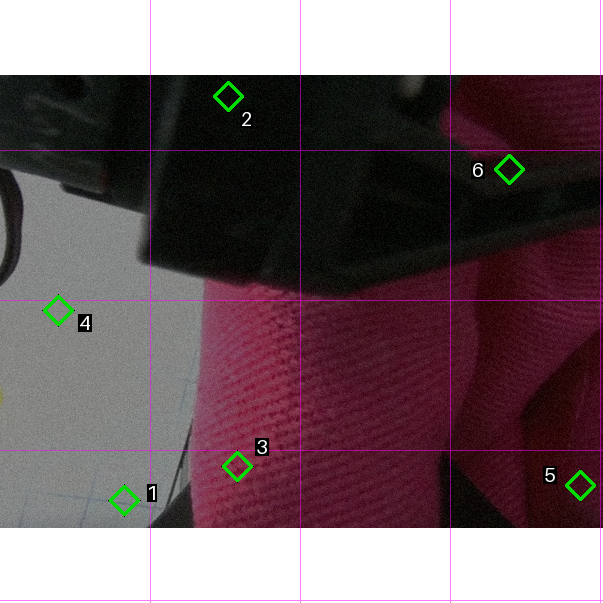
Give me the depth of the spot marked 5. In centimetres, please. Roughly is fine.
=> 8
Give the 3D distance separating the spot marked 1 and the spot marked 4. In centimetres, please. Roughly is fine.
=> 30
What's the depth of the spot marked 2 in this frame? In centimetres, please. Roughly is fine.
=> 3
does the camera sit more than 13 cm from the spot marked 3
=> no
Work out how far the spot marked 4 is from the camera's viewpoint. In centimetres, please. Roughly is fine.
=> 60
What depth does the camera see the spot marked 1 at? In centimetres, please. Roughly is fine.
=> 70
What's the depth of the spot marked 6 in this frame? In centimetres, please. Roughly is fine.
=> 5
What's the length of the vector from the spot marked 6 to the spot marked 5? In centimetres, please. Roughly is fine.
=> 7
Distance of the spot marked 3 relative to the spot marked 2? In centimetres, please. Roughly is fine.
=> 4
